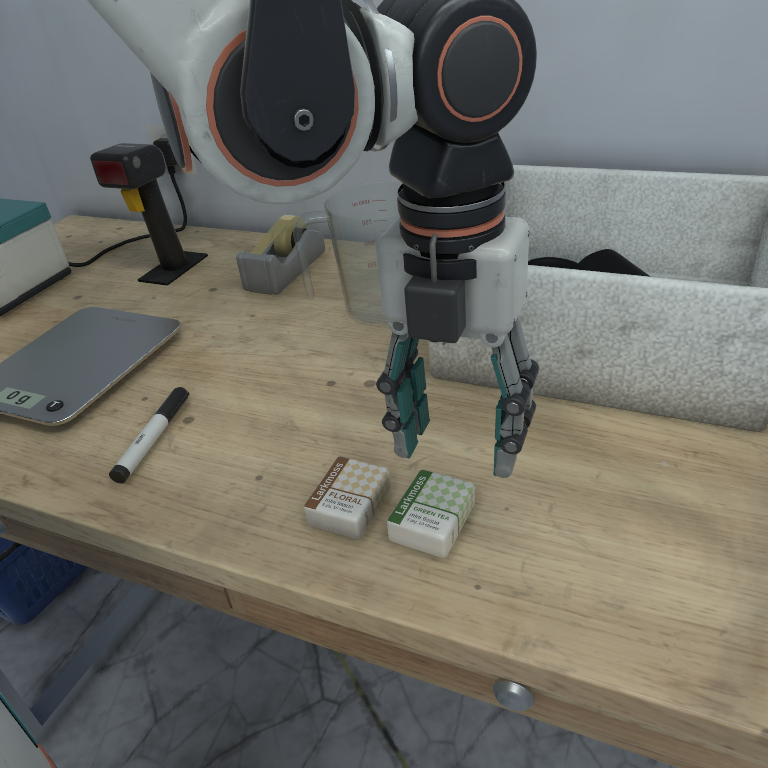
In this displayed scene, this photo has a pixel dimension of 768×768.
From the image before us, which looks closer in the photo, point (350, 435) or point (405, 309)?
point (405, 309)

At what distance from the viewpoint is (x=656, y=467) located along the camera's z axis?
60.1 cm

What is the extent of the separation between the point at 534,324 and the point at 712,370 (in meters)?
0.163

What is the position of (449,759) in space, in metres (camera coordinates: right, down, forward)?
(0.119, 0.685, 1.232)

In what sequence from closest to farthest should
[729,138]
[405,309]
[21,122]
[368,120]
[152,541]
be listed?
[368,120] < [405,309] < [152,541] < [729,138] < [21,122]

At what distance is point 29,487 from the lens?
65.1cm

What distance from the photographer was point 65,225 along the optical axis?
1.232 metres

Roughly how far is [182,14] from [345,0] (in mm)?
86

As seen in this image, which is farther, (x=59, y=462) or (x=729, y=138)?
(x=729, y=138)

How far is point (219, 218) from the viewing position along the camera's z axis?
114.8 centimetres

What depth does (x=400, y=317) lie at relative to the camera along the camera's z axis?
432 millimetres

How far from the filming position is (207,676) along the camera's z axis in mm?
1409

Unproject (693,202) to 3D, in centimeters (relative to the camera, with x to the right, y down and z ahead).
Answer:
(36.3, -21.3, 79.3)

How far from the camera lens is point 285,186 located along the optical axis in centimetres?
31.8

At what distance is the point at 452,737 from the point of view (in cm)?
126.4

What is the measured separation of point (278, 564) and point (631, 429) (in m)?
0.351

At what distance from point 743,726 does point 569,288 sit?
0.363m

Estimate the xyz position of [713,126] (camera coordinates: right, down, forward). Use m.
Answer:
(0.383, -0.299, 0.784)

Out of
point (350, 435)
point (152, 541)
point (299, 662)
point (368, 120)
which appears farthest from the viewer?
point (299, 662)

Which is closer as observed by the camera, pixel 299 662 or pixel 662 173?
pixel 662 173

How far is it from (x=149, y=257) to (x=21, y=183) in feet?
1.375

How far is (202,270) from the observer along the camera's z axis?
1022 millimetres

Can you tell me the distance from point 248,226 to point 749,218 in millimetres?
743
